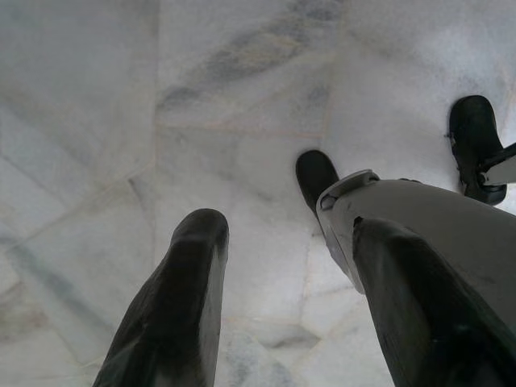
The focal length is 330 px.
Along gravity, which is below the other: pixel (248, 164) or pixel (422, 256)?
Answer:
It's pixel (248, 164).
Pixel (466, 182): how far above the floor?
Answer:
Its height is 0.016 metres.
